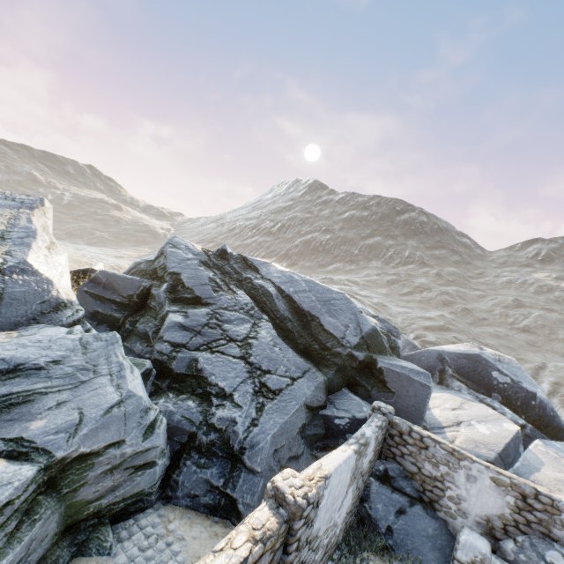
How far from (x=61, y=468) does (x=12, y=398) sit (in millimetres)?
2034

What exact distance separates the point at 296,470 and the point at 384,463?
2.93 meters

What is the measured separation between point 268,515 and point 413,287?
60567 millimetres

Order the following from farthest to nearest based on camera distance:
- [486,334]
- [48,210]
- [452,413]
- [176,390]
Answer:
[486,334] > [48,210] > [452,413] > [176,390]

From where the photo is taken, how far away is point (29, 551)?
476 centimetres

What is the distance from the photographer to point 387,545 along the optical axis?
796 centimetres

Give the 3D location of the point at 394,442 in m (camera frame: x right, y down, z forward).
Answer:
(3.71, 5.32, 9.32)

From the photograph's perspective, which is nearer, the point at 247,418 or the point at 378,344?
the point at 247,418

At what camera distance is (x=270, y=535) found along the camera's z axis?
4059 millimetres

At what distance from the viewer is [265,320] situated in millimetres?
12094

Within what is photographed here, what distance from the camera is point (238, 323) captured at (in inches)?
453

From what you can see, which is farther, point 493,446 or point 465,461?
point 493,446

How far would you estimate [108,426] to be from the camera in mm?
6062

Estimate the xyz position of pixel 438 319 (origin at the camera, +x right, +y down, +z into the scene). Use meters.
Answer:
(23.37, 5.59, 42.12)

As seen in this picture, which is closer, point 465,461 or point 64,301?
point 465,461

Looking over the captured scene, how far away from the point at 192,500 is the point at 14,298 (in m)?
7.89

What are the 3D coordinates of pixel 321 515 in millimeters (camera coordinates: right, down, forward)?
(796, 4733, 5727)

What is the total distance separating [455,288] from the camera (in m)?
61.7

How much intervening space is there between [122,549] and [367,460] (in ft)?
20.6

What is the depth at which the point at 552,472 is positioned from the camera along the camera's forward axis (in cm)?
987

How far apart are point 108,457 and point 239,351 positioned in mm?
4856

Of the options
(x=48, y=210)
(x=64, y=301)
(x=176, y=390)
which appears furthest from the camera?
(x=48, y=210)

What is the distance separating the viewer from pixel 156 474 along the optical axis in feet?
23.4
